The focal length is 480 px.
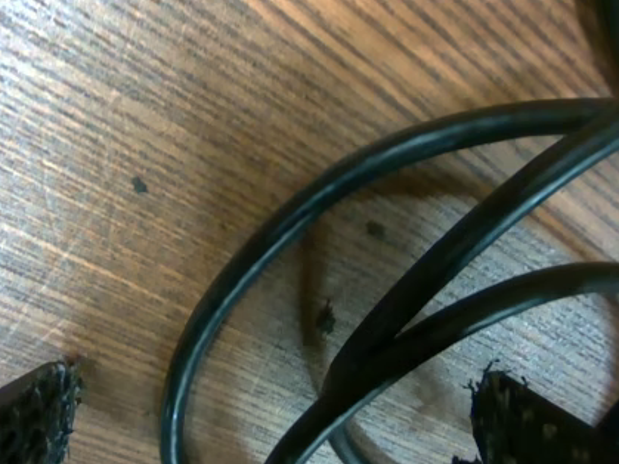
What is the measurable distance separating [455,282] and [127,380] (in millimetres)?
74

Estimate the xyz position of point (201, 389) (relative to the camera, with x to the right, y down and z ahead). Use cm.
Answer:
(-2.4, 3.5, 10.5)

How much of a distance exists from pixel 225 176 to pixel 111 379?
1.97 inches

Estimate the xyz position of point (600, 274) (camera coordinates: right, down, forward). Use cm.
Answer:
(6.1, 0.9, 10.4)

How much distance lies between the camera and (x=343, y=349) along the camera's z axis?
103 millimetres

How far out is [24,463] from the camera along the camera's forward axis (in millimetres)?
78

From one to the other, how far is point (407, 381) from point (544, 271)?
0.129 ft

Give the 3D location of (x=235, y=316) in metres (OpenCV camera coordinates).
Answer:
(-0.016, 0.018, 0.100)

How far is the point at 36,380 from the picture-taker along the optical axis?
0.265 feet

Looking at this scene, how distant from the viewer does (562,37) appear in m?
0.09

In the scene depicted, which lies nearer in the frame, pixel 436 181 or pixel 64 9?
pixel 64 9

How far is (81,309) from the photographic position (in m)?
0.09

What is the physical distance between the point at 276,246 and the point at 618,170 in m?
0.07

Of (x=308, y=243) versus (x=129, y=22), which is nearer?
(x=129, y=22)

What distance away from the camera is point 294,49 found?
8.4cm

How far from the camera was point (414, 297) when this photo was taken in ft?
0.30

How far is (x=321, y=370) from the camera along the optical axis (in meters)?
0.11

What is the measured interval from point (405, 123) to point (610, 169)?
1.89 inches

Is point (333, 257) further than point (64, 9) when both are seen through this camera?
Yes

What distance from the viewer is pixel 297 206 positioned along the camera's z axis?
0.09 meters
